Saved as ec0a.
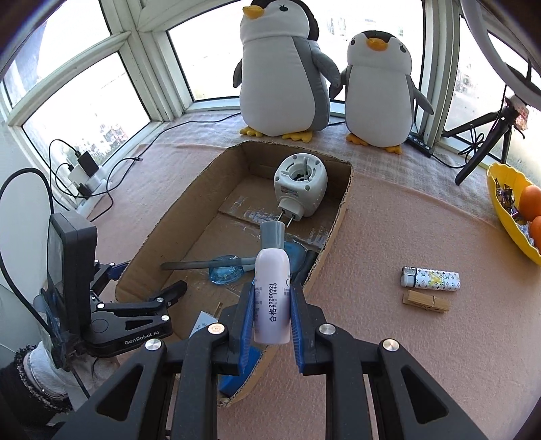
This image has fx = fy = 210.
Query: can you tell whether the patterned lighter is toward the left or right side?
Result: right
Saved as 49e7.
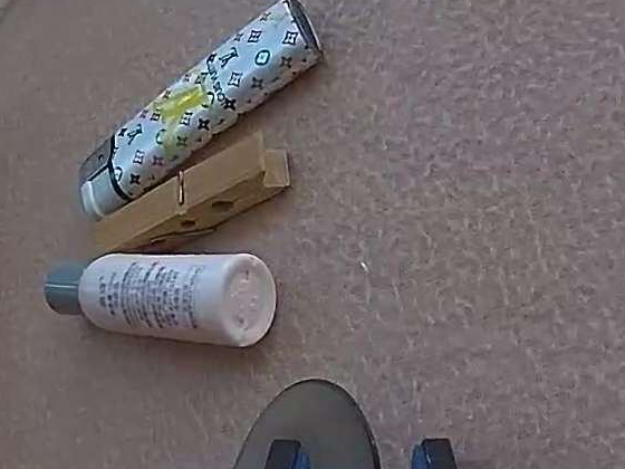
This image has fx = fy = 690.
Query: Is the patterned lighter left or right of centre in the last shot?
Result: left
